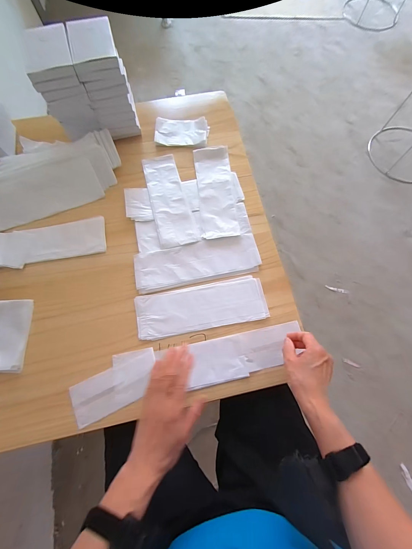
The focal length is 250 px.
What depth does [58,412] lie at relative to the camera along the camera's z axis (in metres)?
0.46

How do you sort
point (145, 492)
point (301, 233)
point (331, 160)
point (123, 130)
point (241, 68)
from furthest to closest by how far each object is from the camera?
point (241, 68) > point (331, 160) > point (301, 233) > point (123, 130) > point (145, 492)

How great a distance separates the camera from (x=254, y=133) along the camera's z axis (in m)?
1.19

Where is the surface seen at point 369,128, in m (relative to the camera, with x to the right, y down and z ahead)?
(0.794, -0.711, 1.223)

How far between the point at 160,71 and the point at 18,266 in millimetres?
1324

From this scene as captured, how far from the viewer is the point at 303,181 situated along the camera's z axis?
44.64 inches

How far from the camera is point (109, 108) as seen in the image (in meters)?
0.55

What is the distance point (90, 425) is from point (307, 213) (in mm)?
1057

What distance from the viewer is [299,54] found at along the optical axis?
4.537 feet

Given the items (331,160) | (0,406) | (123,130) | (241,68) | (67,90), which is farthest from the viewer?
(241,68)

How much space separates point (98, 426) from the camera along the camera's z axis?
441mm

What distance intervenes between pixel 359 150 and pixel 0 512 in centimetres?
179.9

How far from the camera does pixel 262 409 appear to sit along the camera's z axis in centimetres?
47.4

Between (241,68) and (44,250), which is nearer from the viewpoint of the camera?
(44,250)

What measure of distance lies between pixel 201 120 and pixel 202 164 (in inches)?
4.61

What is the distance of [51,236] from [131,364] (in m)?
0.32

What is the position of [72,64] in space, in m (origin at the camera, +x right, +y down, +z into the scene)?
(-0.248, -0.389, 0.466)

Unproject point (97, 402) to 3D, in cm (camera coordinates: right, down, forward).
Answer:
(-19.5, 22.9, 45.1)

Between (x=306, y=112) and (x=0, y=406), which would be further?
(x=306, y=112)

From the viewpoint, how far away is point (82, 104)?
1.741 ft

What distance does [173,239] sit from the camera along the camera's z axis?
539 mm

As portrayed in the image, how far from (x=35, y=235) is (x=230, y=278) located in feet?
1.38
